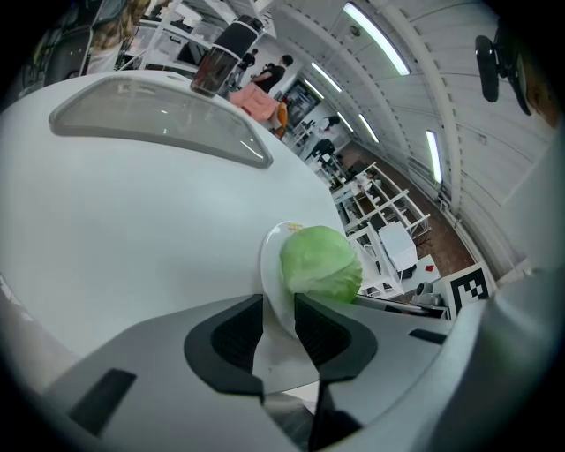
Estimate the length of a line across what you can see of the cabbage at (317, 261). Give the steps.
Real span ≈ 7.5 cm
Endpoints: (280, 257), (361, 267)
Span in the image = sqrt((361 - 280)^2 + (267 - 257)^2) = 82 px
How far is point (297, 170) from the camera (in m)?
0.393
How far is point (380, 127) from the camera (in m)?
3.188
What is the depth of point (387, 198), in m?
3.176
